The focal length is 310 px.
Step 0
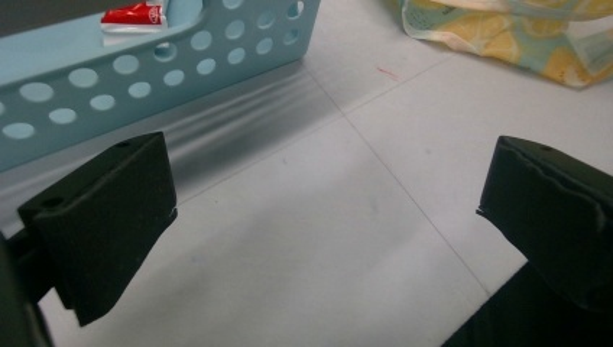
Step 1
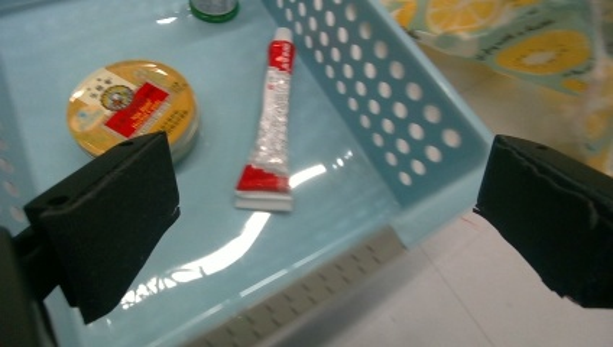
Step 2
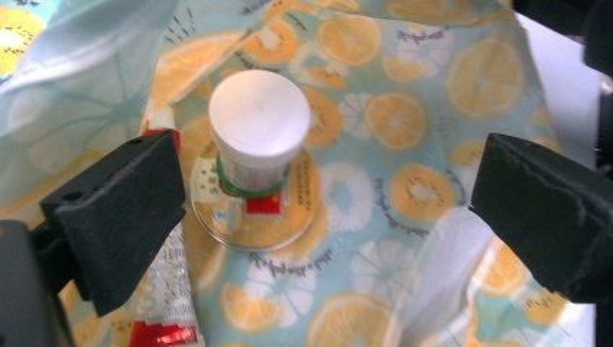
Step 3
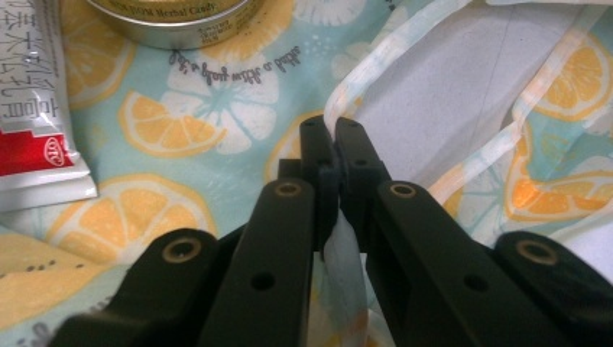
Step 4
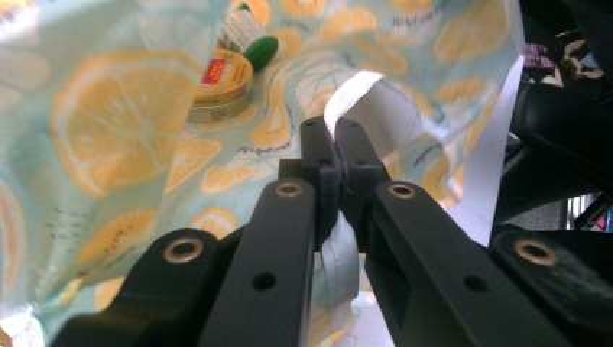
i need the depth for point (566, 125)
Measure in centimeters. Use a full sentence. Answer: Point (566, 125) lies at roughly 33 cm from the camera.
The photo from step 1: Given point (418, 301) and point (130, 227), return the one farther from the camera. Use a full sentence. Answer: Of the pair point (418, 301) and point (130, 227), the one farther out is point (418, 301).
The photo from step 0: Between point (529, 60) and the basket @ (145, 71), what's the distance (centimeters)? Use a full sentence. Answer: Measured point to point, point (529, 60) and the basket @ (145, 71) are 22 cm apart.
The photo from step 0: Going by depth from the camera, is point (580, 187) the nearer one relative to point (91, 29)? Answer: yes
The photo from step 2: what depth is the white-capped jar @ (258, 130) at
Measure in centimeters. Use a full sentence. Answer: The range from the camera to the white-capped jar @ (258, 130) is 12 cm.
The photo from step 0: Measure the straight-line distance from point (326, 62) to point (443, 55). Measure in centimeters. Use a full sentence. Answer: From point (326, 62) to point (443, 55) it is 8 cm.
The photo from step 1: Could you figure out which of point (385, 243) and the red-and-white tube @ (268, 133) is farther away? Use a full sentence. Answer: Looking at point (385, 243) and the red-and-white tube @ (268, 133), the one further back is the red-and-white tube @ (268, 133).
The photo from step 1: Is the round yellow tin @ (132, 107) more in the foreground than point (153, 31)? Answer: yes
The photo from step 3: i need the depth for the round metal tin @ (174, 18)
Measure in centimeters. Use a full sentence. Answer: The distance between the camera and the round metal tin @ (174, 18) comes out to 10 cm.
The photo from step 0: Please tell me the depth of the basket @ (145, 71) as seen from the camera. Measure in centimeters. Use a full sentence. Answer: The basket @ (145, 71) appears at a camera distance of 12 cm.
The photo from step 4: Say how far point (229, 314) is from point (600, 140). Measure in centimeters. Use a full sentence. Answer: The distance separating point (229, 314) and point (600, 140) is roughly 43 cm.
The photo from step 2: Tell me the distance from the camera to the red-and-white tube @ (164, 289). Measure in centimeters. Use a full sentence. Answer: The red-and-white tube @ (164, 289) appears at a camera distance of 15 cm.
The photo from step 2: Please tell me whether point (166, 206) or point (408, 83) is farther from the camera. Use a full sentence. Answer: For point (166, 206) versus point (408, 83), the deeper object is point (408, 83).
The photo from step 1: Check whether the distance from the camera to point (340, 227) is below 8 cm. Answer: no
